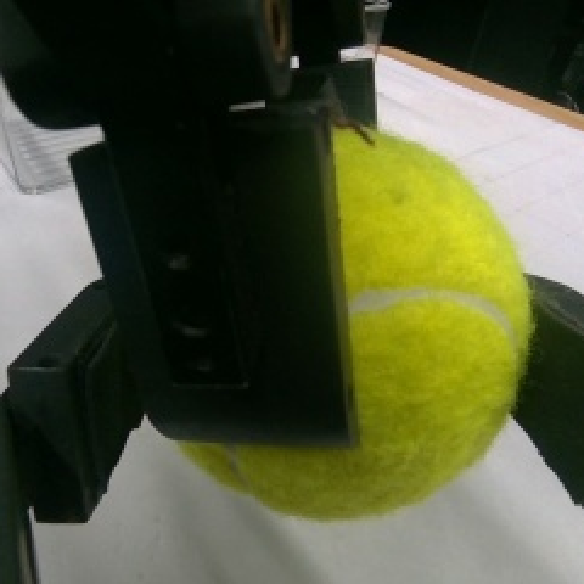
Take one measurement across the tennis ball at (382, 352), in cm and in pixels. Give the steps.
Actual size ~ 5.2 cm
Edges: (304, 515), (466, 180)
Size in pixels = sqrt((466 - 304)**2 + (515 - 180)**2) = 372 px
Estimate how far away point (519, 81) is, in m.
1.412
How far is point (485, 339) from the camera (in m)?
0.064
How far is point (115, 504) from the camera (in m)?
0.146
